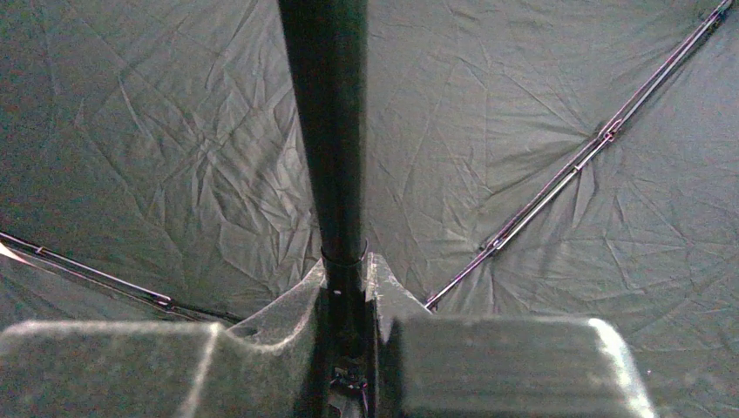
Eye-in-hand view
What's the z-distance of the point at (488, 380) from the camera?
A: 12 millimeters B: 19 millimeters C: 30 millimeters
C

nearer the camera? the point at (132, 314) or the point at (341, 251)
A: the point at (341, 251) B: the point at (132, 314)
A

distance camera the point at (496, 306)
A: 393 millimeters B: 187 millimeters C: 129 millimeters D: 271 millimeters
D

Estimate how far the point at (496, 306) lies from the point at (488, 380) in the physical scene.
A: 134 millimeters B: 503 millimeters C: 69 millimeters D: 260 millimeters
D

